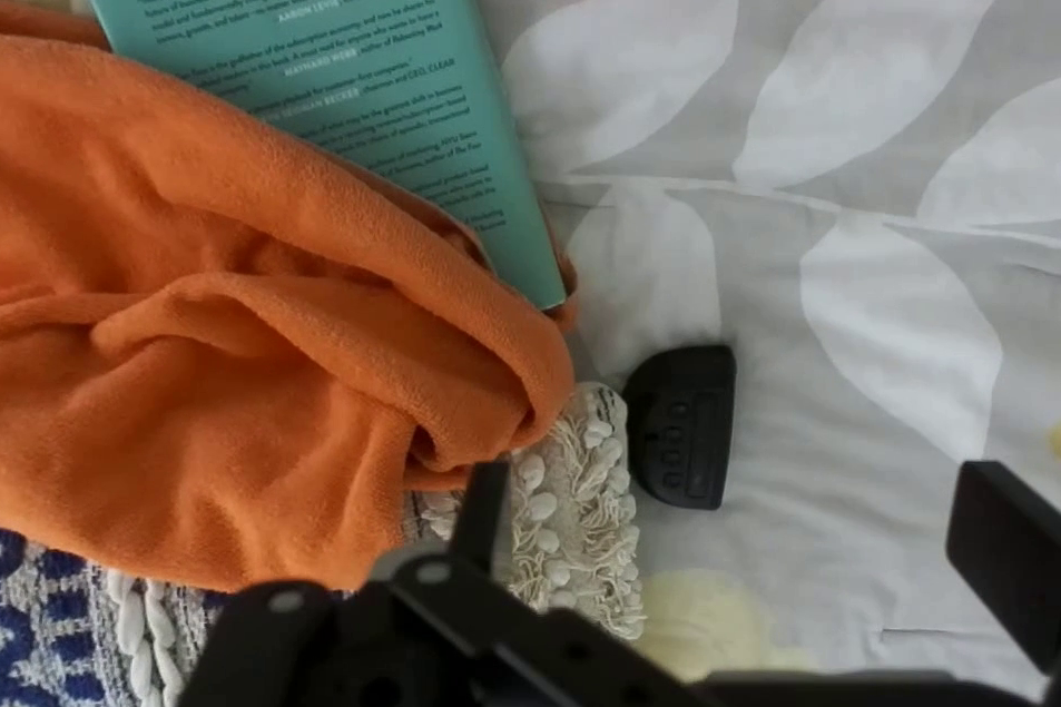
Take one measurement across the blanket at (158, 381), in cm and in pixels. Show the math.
Physical span ≈ 20.1 cm
Edge pixels: (107, 566), (236, 109)
Span in the image = √((236 − 107)² + (566 − 109)²) = 475 px
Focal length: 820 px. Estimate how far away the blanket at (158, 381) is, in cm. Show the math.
Depth = focal length × physical span / span in the image = 820 × 20.1 / 475 = 34.7 cm
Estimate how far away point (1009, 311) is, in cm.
48.8
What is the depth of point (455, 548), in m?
0.125
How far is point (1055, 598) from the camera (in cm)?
12.6
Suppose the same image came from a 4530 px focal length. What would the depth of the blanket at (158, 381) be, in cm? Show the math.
Depth = focal length × physical span / span in the image = 4530 × 20.1 / 475 = 191.7 cm
